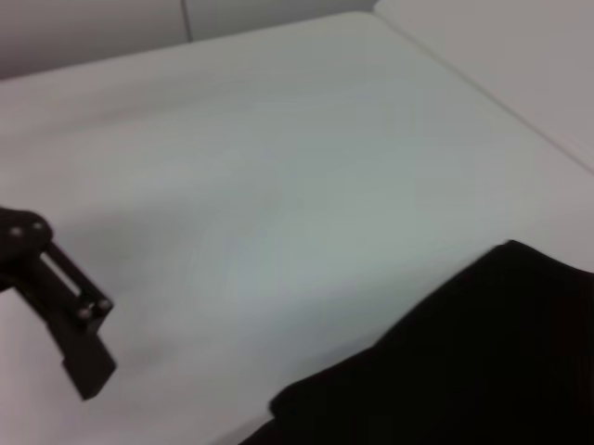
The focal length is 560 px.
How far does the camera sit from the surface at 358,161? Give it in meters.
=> Its depth is about 0.436m.
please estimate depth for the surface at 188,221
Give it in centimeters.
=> Maybe 38.9cm.
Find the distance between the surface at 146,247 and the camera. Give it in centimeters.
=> About 37.1cm from the camera.
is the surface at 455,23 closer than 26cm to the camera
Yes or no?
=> no
